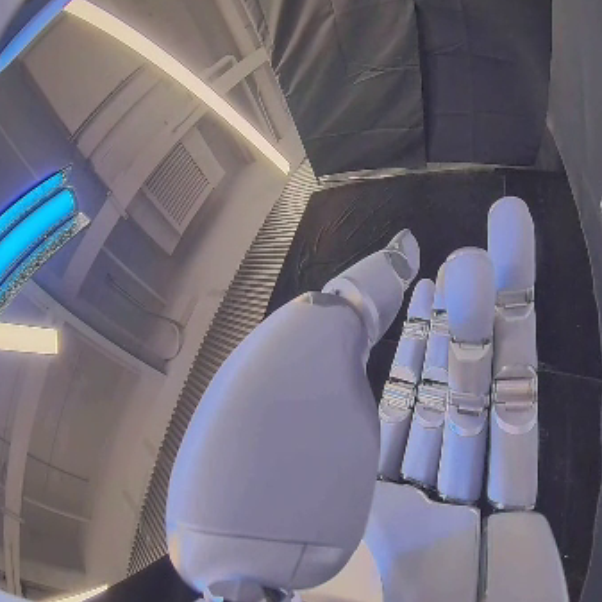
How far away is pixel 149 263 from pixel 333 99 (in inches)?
52.96

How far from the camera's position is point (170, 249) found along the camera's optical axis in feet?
5.223

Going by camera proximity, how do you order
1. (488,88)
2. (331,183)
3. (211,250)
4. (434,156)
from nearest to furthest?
(488,88) < (434,156) < (331,183) < (211,250)

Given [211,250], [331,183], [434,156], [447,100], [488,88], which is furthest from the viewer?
[211,250]

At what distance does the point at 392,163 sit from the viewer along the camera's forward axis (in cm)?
116.1

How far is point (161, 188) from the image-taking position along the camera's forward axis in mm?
1477

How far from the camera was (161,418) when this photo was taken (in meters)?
1.236

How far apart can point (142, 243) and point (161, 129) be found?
1.888ft

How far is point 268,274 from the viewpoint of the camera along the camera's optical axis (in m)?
1.257

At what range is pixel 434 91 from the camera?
2.781 ft

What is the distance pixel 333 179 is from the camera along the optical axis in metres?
1.402

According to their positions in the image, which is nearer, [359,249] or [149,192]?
[359,249]

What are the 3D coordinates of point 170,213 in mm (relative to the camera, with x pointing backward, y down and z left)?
(-1559, -491, 906)

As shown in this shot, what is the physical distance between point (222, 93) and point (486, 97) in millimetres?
1600

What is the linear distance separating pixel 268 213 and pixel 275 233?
234mm

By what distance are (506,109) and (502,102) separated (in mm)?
32

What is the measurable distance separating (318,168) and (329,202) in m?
0.232

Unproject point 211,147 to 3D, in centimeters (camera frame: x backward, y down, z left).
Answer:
(-173.7, -94.9, 71.4)

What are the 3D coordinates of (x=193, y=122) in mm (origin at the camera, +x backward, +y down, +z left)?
(-1369, -907, 707)

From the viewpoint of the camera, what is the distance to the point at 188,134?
1.541m

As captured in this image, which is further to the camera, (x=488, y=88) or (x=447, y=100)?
(x=447, y=100)

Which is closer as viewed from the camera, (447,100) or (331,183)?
(447,100)

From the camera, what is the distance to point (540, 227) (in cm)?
63.1
